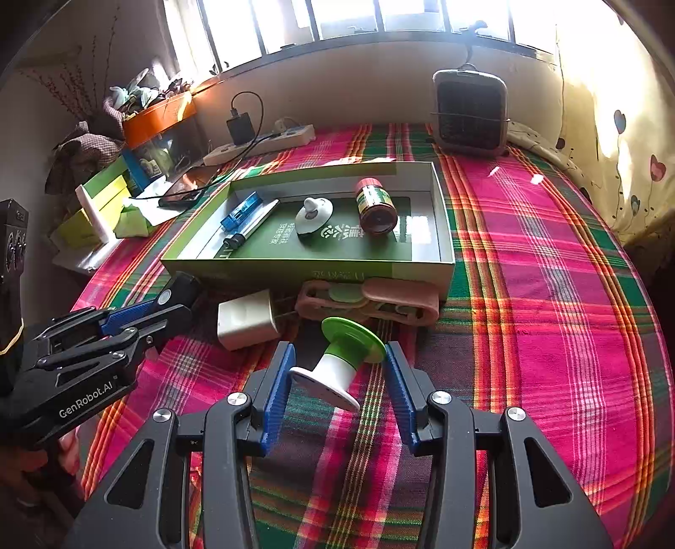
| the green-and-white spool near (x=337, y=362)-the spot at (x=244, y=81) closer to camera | green-and-white spool near (x=337, y=362) |
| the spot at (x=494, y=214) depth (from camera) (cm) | 21.8 |
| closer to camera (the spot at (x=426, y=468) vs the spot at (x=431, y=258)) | spot at (x=426, y=468) |
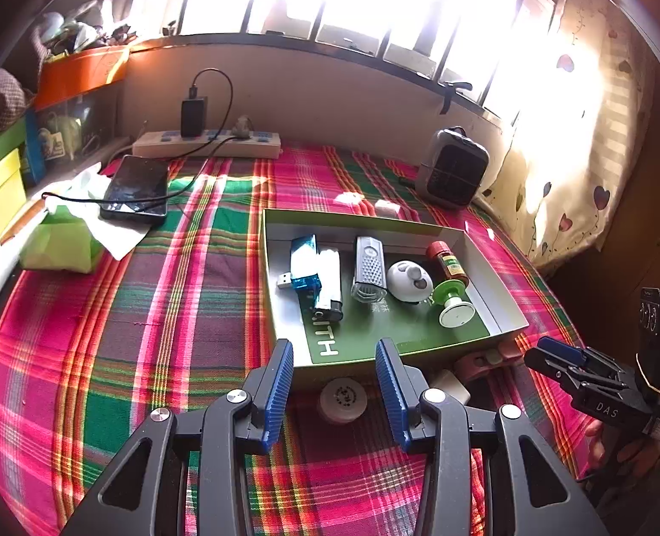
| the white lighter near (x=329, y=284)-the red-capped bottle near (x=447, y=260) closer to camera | white lighter |
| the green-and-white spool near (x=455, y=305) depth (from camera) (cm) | 20.3 |
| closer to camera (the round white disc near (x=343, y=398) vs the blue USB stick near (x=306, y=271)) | round white disc |
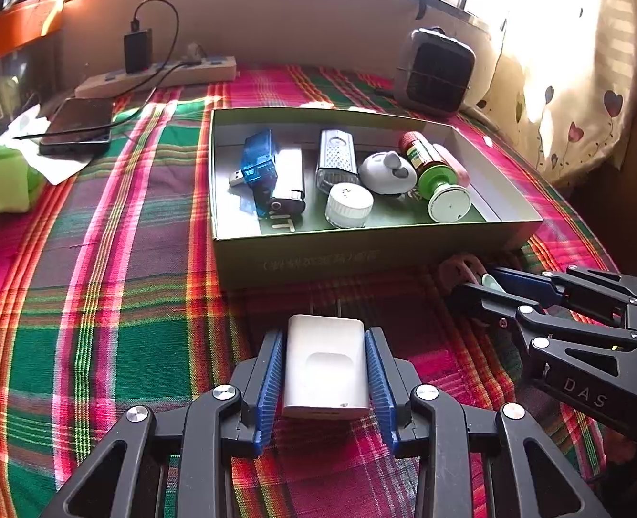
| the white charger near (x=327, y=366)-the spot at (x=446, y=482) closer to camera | spot at (x=446, y=482) |
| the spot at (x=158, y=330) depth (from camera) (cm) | 12.1 |
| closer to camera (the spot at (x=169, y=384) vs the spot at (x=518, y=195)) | spot at (x=169, y=384) |
